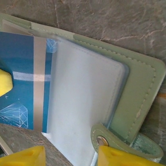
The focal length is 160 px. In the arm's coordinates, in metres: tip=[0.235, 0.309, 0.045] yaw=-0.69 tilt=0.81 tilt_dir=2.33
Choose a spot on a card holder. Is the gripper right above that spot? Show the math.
Card holder: at (137, 92)
Spot straight below the gripper: (89, 141)
Offset right in the image ~ 0.022 m
Offset up in the image ~ 0.039 m
Image right, in the arm's axes = (cos(yaw), sin(yaw)) = (cos(-0.69), sin(-0.69)) = (0.771, -0.637)
Image up, in the arm's axes = (-sin(yaw), cos(yaw)) = (0.637, 0.771)
Move = offset right * image right + offset up * image up = 0.022 * (0.771, -0.637) + 0.039 * (0.637, 0.771) = (0.042, 0.016) m
New position = tip + move = (0.235, 0.309) + (0.042, 0.016) = (0.277, 0.325) m
Distance to move = sqrt(0.042**2 + 0.016**2) = 0.045 m
Lined up (within 0.02 m)? 0.045 >= 0.02, so no
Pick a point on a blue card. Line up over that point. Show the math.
Blue card: at (20, 60)
Spot straight below the gripper: (89, 141)
Offset right in the image ~ -0.055 m
Offset up in the image ~ 0.049 m
Image right, in the arm's axes = (cos(yaw), sin(yaw)) = (cos(-0.69), sin(-0.69)) = (0.771, -0.637)
Image up, in the arm's axes = (-sin(yaw), cos(yaw)) = (0.637, 0.771)
Move = offset right * image right + offset up * image up = -0.055 * (0.771, -0.637) + 0.049 * (0.637, 0.771) = (-0.011, 0.073) m
New position = tip + move = (0.235, 0.309) + (-0.011, 0.073) = (0.224, 0.382) m
Distance to move = sqrt((-0.011)**2 + 0.073**2) = 0.074 m
Lined up before the move (within 0.02 m)? 0.074 >= 0.02, so no
